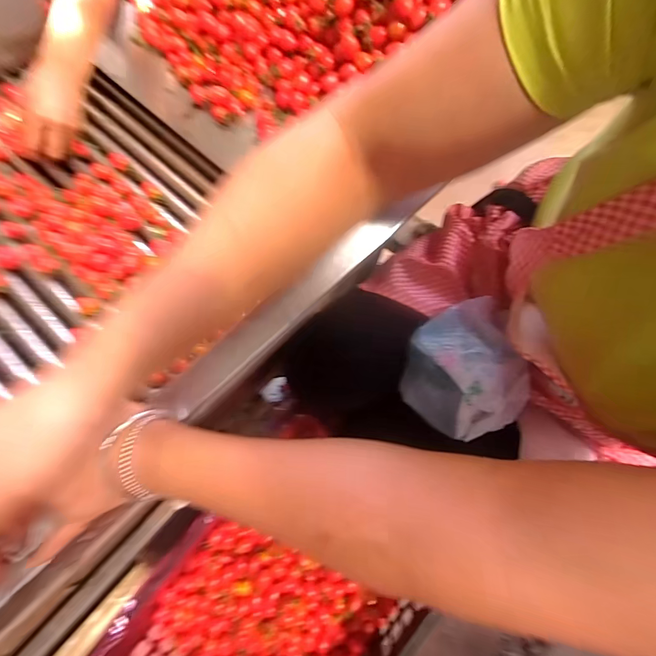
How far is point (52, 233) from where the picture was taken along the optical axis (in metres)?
0.524

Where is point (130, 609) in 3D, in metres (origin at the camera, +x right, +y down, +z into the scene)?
(-0.280, 0.399, 0.512)

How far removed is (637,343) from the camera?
231 mm

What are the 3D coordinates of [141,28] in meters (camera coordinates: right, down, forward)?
(-0.318, -0.510, 0.616)

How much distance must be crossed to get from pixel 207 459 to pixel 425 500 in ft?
0.461

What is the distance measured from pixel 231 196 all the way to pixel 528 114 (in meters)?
0.177

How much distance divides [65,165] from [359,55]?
486 millimetres

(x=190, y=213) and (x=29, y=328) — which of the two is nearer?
(x=29, y=328)

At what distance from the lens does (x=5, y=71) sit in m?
0.645

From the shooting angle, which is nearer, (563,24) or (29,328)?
(563,24)

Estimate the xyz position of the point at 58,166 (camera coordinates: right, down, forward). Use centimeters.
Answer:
(-42.9, -25.7, 57.6)

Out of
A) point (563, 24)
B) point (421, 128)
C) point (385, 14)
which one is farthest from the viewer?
point (385, 14)

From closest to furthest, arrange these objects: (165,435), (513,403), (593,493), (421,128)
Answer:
(593,493) → (421,128) → (165,435) → (513,403)

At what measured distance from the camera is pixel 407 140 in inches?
8.67

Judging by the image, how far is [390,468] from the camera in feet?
0.717

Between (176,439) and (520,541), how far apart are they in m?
0.219

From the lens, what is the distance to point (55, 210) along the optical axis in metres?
0.537

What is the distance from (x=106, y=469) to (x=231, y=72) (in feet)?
1.928

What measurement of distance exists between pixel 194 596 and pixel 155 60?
93.0 centimetres

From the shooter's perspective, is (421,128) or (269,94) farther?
(269,94)

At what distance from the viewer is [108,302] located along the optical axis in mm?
494

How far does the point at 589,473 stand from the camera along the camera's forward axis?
0.656 feet

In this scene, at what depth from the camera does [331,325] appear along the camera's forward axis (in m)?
0.488
